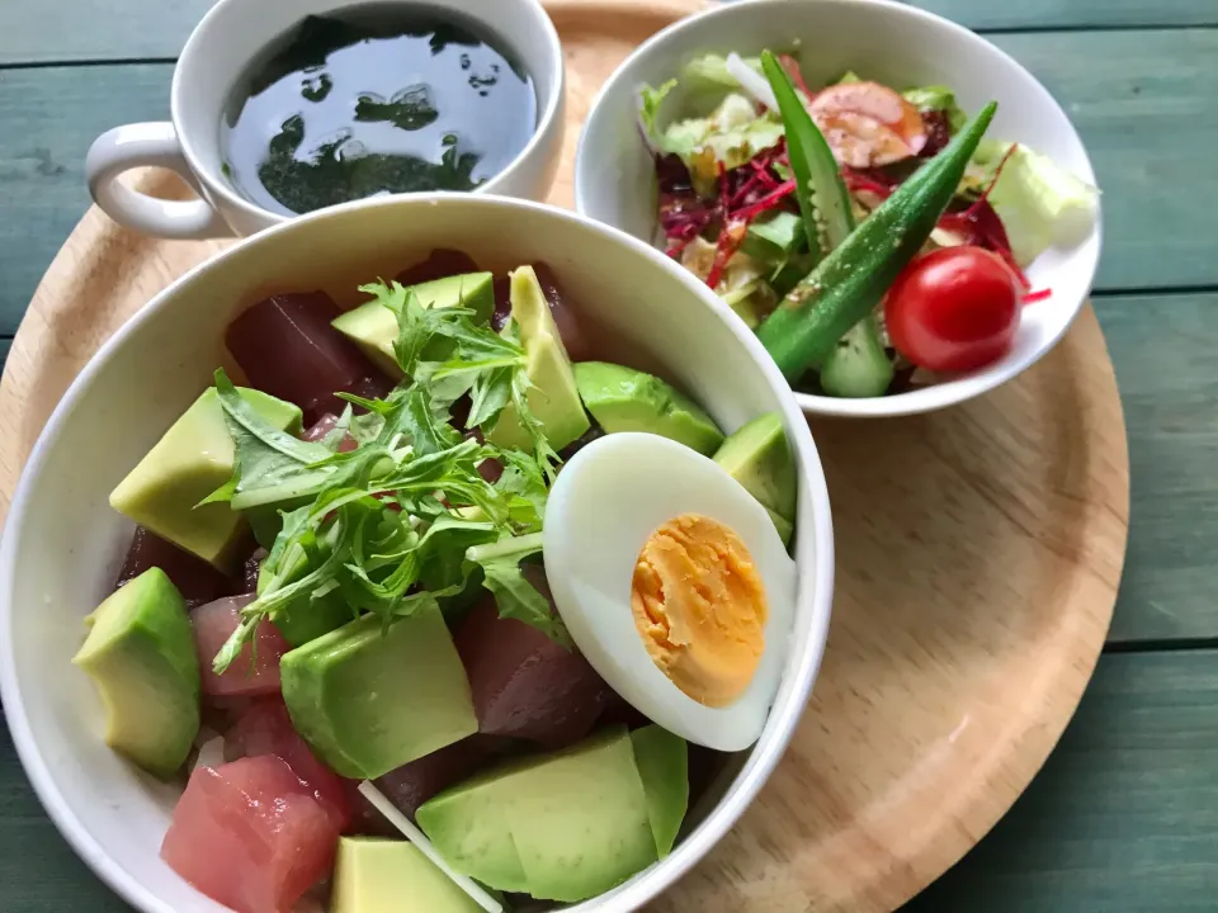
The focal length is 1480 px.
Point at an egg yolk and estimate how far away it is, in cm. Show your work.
Pixel: (699, 608)
Endpoints: (679, 516), (722, 704)
Span in the image = √((722 - 679)² + (704 - 516)²) = 193 px
Actual span ≈ 3.1 cm
Depth = focal length × actual span / span in the image = 1480 × 3.1 / 193 = 23.8 cm
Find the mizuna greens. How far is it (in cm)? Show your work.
Pixel: (401, 483)
Endpoints: (215, 658), (527, 384)
Span in the image = √((527 - 215)² + (658 - 384)²) = 415 px
Actual span ≈ 6.4 cm
Depth = focal length × actual span / span in the image = 1480 × 6.4 / 415 = 22.8 cm
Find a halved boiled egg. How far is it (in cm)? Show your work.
Pixel: (673, 585)
Endpoints: (596, 440), (751, 742)
Span in the image = √((751 - 596)² + (742 - 440)²) = 339 px
Actual span ≈ 5.4 cm
Depth = focal length × actual span / span in the image = 1480 × 5.4 / 339 = 23.6 cm
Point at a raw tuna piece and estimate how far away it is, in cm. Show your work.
Pixel: (301, 354)
Endpoints: (237, 317), (379, 394)
Span in the image = √((379 - 237)² + (394 - 317)²) = 162 px
Actual span ≈ 2.9 cm
Depth = focal length × actual span / span in the image = 1480 × 2.9 / 162 = 26.5 cm
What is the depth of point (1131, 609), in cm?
31.5
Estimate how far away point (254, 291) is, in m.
0.263
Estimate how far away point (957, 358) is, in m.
0.306
